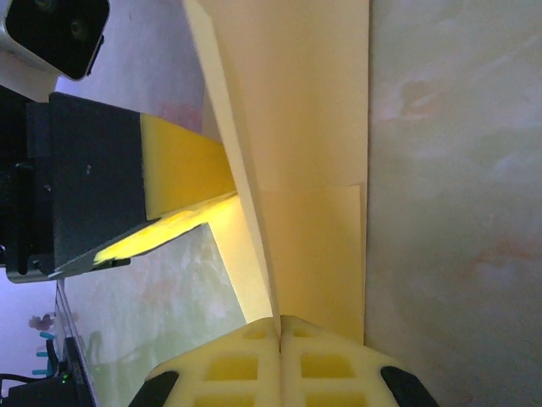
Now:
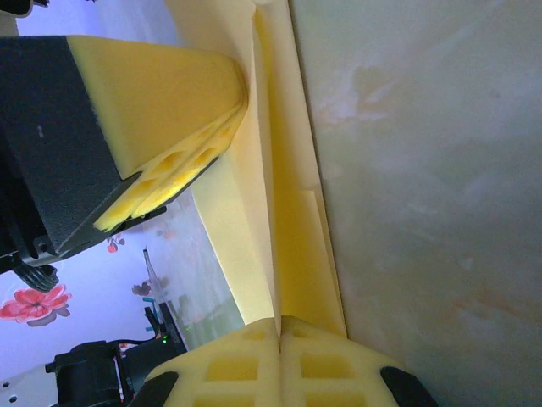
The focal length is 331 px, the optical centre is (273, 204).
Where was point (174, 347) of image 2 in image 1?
[75, 388]
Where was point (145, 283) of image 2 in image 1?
[47, 316]
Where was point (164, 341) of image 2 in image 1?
[63, 381]
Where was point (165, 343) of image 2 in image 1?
[64, 384]
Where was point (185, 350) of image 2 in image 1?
[86, 395]
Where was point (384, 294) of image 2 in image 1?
[400, 268]
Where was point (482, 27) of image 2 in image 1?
[519, 55]
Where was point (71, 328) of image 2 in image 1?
out of view
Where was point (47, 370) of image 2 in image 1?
out of view
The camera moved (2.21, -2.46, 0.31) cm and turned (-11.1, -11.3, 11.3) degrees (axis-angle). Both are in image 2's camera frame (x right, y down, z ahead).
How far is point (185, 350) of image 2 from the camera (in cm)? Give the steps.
Match in image 1: (86, 395)
Lens distortion: small
Corrected for the turn = (86, 395) rotated by (11.1, 11.3, -11.3) degrees = (204, 329)
Disparity in y = 329 - 350 = -21 px
Pixels from centre = 329 - 204 = 125 px
Depth = (focal length × move down - pixels from centre × move ahead) / disparity = (331 × (-2.46) - 125 × 0.31) / (-21) = (-814.26 - 38.75) / (-21) = -853.01 / (-21) = 40.6 cm
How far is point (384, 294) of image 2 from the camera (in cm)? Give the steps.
Match in image 1: (400, 268)
Lens distortion: small
Corrected for the turn = (400, 268) rotated by (11.1, 11.3, -11.3) degrees = (485, 171)
Disparity in y = 171 - 294 = -123 px
Pixels from centre = 171 - 204 = -33 px
Depth = (focal length × move down - pixels from centre × move ahead) / disparity = (331 × (-2.46) - (-33) × 0.31) / (-123) = (-814.26 - (-10.23)) / (-123) = -804.03 / (-123) = 6.5 cm
